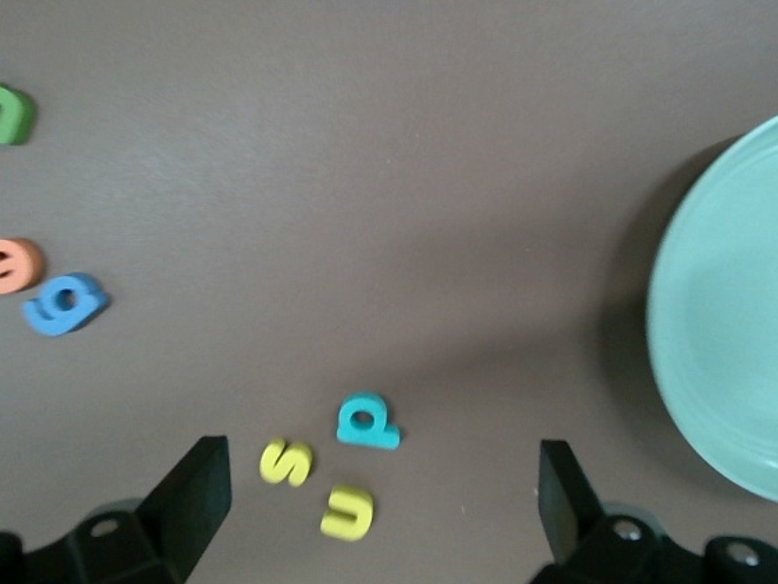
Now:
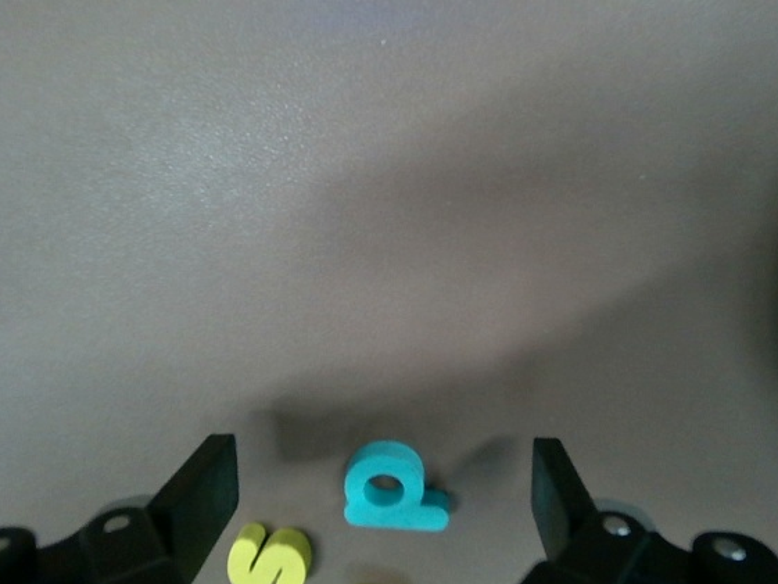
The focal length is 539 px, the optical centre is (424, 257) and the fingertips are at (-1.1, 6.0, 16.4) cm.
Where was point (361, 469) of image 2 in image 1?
[349, 407]
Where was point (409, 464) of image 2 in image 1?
[378, 405]
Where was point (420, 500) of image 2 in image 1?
[384, 427]
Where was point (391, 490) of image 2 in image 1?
[366, 420]
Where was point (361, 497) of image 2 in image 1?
[348, 424]
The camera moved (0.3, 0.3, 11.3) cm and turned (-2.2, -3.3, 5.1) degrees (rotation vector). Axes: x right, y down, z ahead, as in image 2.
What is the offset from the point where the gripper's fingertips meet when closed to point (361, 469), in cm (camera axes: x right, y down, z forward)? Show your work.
Same point in image 1: (349, 407)
Lens distortion: small
Corrected for the turn = (349, 407) rotated by (2.2, 3.3, -5.1) degrees = (393, 389)
Parallax in y = 389 - 469 = -80 px
Pixels from centre = 389 - 257 = 132 px
Depth = (focal length × move down - pixels from centre × move ahead) / parallax = (539 × 0.3 - 132 × 11.3) / (-80) = (161.7 - 1491.6) / (-80) = -1329.9 / (-80) = 16.6 cm
Right of the camera = (x - centre x) × depth / focal length = (361 - 424) × 16.6 / 539 = -1.9 cm
Down from the camera = (y - centre y) × depth / focal length = (469 - 257) × 16.6 / 539 = 6.5 cm
From the fingertips = (right, down, depth) - fingertips = (-1.9, 6.5, 16.6) - (-1.1, 6.0, 16.4) = (-0.8, 0.5, 0.2) cm
Would the fingertips close on that exact spot? yes
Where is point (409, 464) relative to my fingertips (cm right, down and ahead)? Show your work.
Same point in image 1: (378, 405)
Lens distortion: small
Corrected for the turn = (378, 405) rotated by (2.2, 3.3, -5.1) degrees = (422, 385)
Parallax in y = 385 - 464 = -79 px
Pixels from centre = 385 - 257 = 128 px
Depth = (focal length × move down - pixels from centre × move ahead) / parallax = (539 × 0.3 - 128 × 11.3) / (-79) = (161.7 - 1446.4) / (-79) = -1284.7 / (-79) = 16.3 cm
Right of the camera = (x - centre x) × depth / focal length = (409 - 424) × 16.3 / 539 = -0.5 cm
Down from the camera = (y - centre y) × depth / focal length = (464 - 257) × 16.3 / 539 = 6.3 cm
From the fingertips = (right, down, depth) - fingertips = (-0.5, 6.3, 16.3) - (-1.1, 6.0, 16.4) = (0.6, 0.3, -0.1) cm
Would the fingertips close on that exact spot? yes
